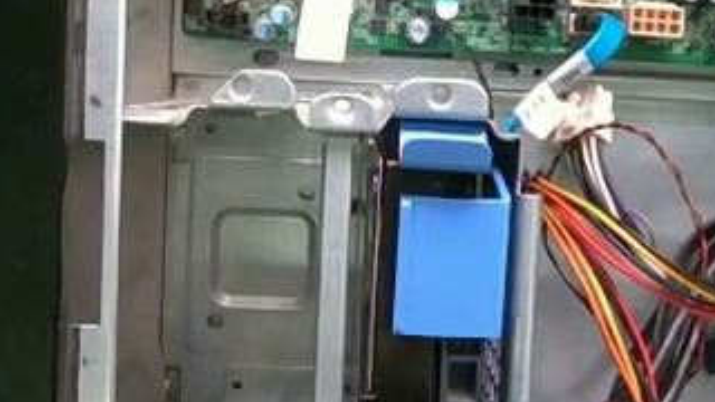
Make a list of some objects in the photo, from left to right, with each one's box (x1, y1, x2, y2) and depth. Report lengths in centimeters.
blue plastic drive caddy: [393, 121, 512, 339], 16.5 cm
blue flat cable: [505, 13, 628, 132], 25.9 cm
white cable connector: [514, 80, 572, 141], 25.6 cm
white cable connector: [552, 83, 614, 143], 30.6 cm

